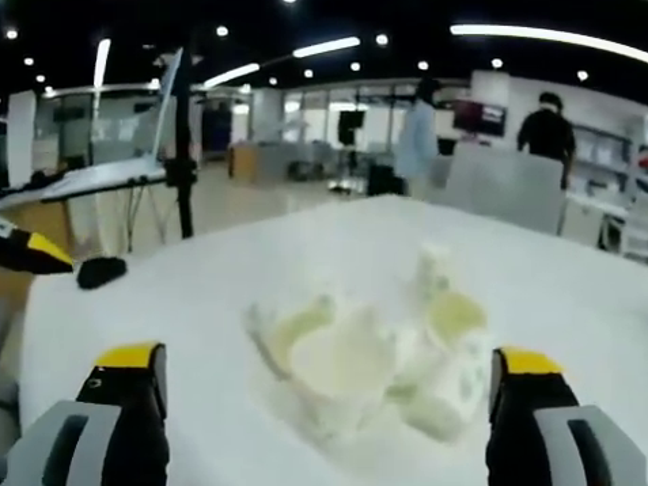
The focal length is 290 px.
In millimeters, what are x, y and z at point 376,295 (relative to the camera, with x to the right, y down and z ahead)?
(78, 78, 419)

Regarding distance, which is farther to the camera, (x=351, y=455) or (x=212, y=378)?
(x=212, y=378)

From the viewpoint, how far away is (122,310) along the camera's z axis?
31.5 centimetres

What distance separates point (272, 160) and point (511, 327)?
549.0 cm

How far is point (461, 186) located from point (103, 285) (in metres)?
1.129

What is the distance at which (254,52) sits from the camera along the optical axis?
446.4 cm

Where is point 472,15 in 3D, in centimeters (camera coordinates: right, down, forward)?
(188.7, -282.9, 241.3)

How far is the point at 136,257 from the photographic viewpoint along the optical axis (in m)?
0.469

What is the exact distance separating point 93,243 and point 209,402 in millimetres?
1953

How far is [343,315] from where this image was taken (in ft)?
0.923

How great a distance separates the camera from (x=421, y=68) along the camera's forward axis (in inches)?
177.47

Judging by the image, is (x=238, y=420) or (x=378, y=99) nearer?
(x=238, y=420)

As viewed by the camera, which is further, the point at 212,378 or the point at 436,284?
the point at 436,284

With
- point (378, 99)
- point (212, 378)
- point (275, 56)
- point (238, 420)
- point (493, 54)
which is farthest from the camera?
point (378, 99)

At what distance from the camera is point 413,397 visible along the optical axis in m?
0.206

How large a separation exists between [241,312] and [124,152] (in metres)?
6.294

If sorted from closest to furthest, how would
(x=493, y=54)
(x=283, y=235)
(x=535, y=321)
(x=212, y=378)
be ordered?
1. (x=212, y=378)
2. (x=535, y=321)
3. (x=283, y=235)
4. (x=493, y=54)

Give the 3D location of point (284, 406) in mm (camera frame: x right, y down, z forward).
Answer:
(-35, 146, 224)

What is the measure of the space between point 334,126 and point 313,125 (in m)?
0.440

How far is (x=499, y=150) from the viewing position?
2.924 feet

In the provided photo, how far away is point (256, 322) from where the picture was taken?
282mm

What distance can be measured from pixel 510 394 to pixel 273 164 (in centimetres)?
568.1

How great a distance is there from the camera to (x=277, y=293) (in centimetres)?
40.7
